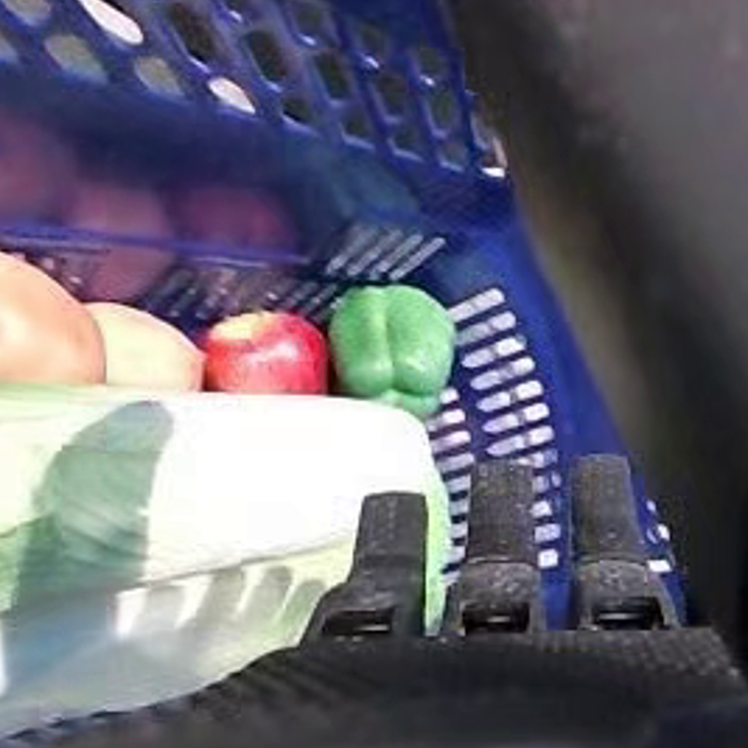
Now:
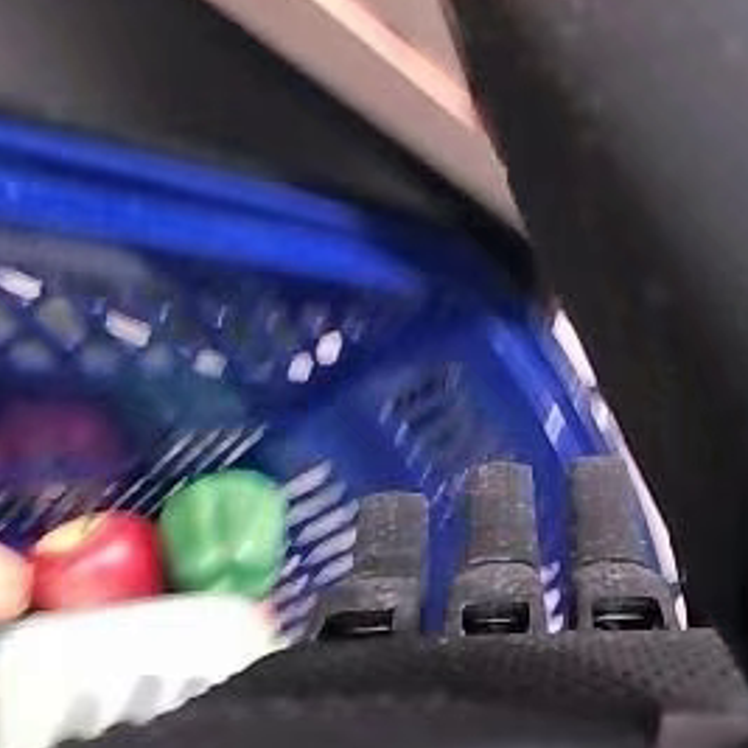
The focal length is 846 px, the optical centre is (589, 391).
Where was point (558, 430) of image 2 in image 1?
out of view
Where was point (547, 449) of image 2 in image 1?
hidden
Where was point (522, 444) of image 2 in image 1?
hidden
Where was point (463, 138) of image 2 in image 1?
out of view
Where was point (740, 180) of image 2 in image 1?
on the gripper
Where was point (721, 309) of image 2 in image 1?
on the gripper
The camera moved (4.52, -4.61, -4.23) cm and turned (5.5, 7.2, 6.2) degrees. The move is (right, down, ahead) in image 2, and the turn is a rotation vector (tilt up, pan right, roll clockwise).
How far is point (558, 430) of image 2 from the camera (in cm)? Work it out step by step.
Same point in image 1: out of view, so can't triangulate
Estimated depth ≈ 46.8 cm
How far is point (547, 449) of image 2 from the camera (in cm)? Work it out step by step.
Same point in image 1: hidden, so can't triangulate
Estimated depth ≈ 47.0 cm
